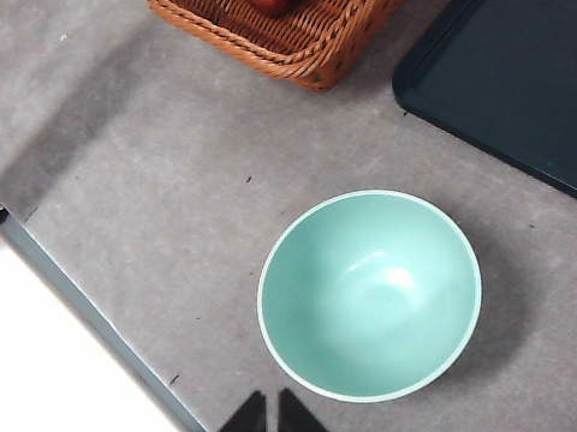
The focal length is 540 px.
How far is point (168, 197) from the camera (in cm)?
43.4
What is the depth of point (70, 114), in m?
0.514
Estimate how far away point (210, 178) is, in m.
0.426
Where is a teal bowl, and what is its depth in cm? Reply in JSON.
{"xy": [370, 294], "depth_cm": 34.1}
